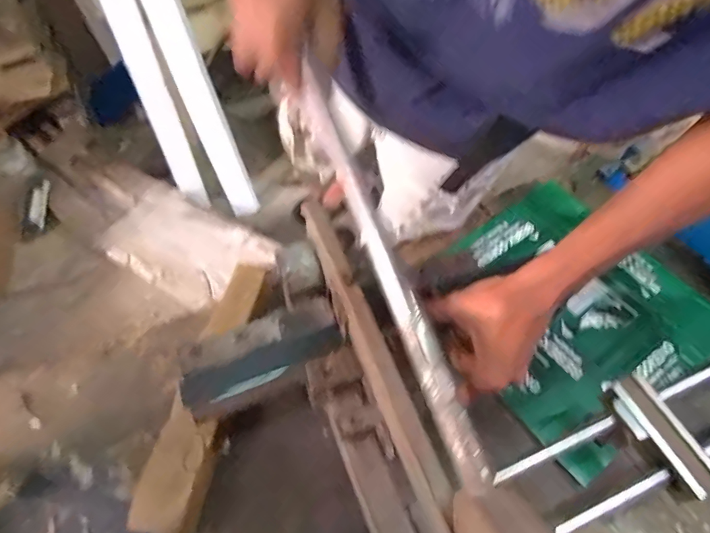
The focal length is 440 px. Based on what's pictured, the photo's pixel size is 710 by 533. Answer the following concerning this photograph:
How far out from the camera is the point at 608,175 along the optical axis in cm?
60.7

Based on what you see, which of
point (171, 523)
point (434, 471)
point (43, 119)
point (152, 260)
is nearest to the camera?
point (434, 471)

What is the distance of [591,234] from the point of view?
1.056ft

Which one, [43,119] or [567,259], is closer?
[567,259]

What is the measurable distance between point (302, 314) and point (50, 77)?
162.2 cm

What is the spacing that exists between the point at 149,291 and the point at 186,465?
1.379m

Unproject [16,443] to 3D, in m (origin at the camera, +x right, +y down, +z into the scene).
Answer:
(-0.352, 0.184, 0.459)

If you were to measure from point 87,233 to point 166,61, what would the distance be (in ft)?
2.577

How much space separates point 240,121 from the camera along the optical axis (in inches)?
75.07

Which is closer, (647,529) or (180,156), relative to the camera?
(647,529)

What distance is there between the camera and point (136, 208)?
4.953 feet

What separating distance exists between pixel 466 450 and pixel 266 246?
1.210m

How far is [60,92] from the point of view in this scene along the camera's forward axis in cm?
156.5

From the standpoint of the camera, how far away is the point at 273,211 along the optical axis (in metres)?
1.639

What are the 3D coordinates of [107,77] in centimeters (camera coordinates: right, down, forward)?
(-97.1, -74.0, 173.2)

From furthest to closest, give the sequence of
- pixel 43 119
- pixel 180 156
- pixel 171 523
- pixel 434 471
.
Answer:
1. pixel 43 119
2. pixel 180 156
3. pixel 171 523
4. pixel 434 471

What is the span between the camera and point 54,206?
1.667m

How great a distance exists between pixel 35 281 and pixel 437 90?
179.5cm

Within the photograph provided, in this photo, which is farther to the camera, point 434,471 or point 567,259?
point 567,259

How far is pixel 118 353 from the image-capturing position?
0.514 metres

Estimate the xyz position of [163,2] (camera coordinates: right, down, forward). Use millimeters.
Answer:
(-549, -757, 1266)

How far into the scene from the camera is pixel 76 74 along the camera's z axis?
1612 millimetres

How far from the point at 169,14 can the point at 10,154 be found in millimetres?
868
